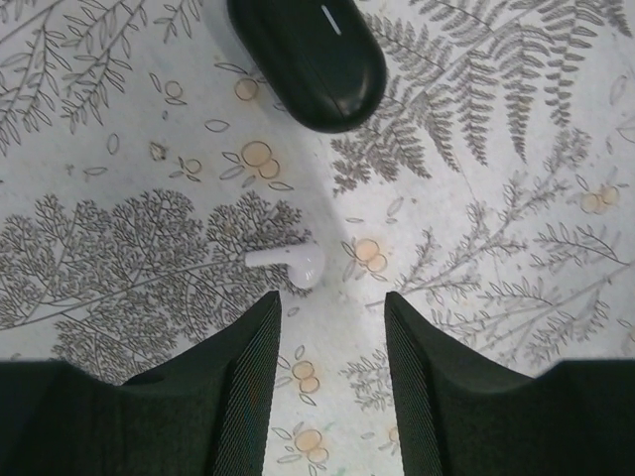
For alignment with the white earbud, the direction of travel is left.
Depth-wise, along the approach, the white earbud lies in front of the fingers by 22 mm.
